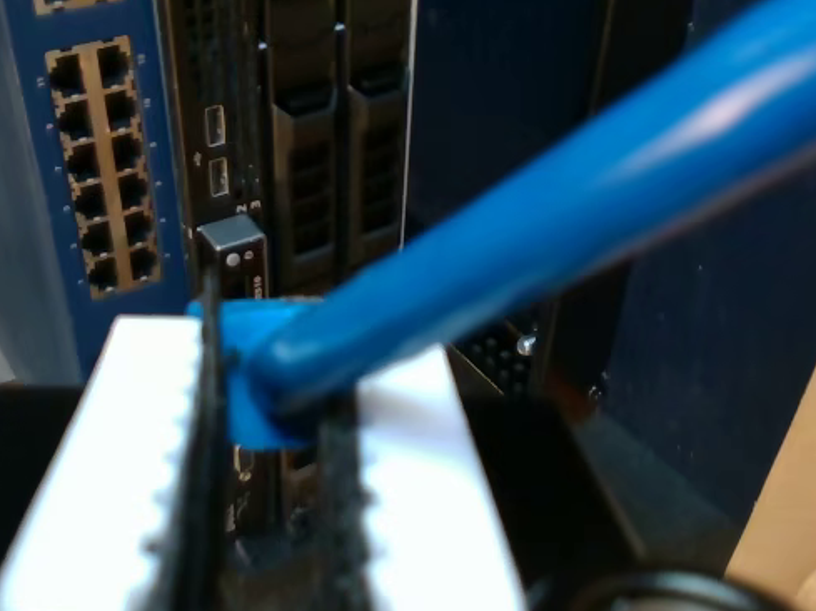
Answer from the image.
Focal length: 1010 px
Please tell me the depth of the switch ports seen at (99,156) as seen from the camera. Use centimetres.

33.8 centimetres

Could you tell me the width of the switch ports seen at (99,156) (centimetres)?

2.6 centimetres

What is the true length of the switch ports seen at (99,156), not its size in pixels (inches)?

3.4 inches

